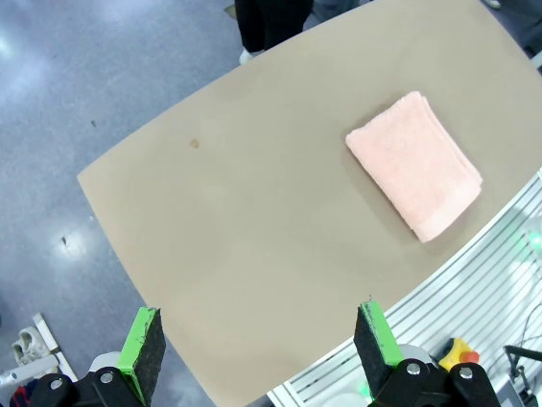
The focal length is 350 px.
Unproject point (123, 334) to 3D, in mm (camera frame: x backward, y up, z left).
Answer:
(-1480, -622, 705)

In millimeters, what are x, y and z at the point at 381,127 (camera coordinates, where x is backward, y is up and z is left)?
(-656, 152, -218)

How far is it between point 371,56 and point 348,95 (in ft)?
0.427

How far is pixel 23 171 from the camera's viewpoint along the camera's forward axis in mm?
1589

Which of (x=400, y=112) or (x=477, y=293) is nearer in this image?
(x=400, y=112)

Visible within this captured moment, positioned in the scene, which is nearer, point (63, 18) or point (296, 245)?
point (296, 245)

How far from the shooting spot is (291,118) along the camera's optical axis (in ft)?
2.334

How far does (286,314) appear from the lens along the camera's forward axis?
64.2 centimetres

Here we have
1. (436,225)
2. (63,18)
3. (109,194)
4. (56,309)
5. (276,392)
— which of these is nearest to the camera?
(436,225)

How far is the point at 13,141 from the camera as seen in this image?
1.617 metres

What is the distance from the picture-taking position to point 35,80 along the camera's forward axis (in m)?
1.687

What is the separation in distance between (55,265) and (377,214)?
5.187ft

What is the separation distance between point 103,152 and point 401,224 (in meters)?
1.485

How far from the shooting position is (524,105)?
739 millimetres

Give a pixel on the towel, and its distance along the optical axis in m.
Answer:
(416, 163), 0.640 m

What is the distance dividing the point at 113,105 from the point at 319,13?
1.204 m

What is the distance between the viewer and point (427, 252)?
66.6 cm

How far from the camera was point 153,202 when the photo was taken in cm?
67.6
